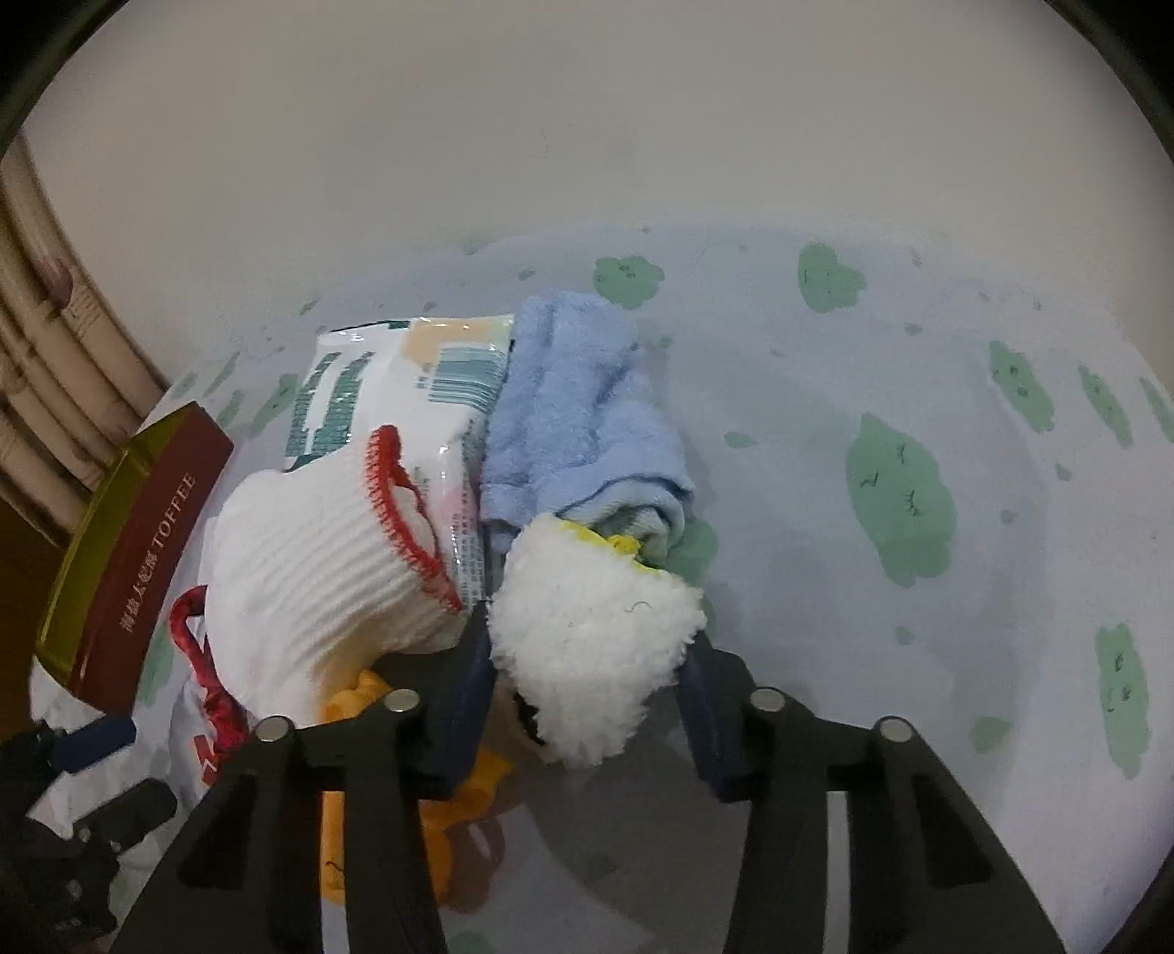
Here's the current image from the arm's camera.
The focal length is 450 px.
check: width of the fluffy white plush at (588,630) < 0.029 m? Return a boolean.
false
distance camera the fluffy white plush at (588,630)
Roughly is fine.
Roughly 4 in.
